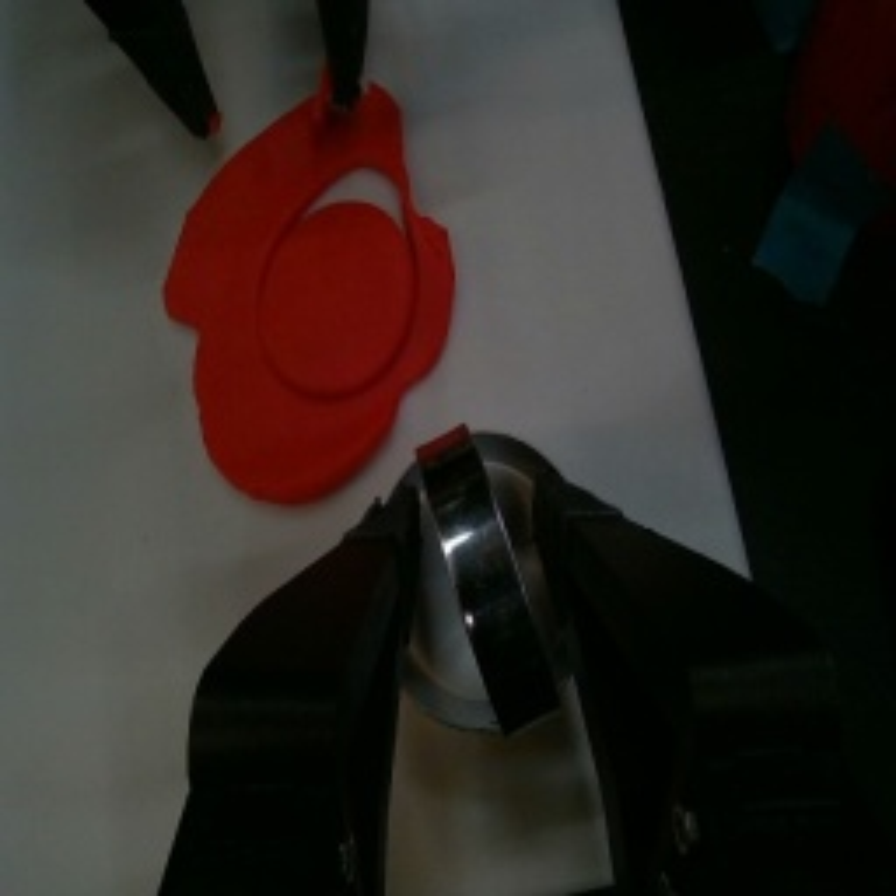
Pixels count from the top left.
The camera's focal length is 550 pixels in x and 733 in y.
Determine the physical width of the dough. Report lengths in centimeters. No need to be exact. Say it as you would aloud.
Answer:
eight centimetres
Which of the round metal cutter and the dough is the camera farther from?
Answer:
the dough
